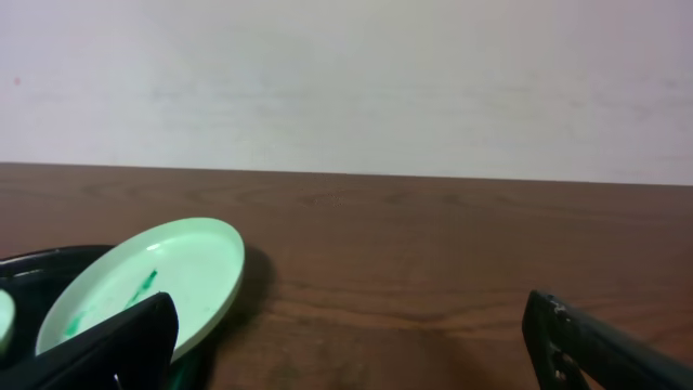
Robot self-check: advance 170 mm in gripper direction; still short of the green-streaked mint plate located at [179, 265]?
Yes
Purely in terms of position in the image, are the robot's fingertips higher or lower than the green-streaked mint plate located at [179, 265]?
Lower
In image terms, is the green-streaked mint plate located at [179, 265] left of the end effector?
Yes
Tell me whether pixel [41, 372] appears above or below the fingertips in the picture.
Below
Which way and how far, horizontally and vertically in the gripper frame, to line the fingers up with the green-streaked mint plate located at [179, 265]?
172 mm left; 149 mm down
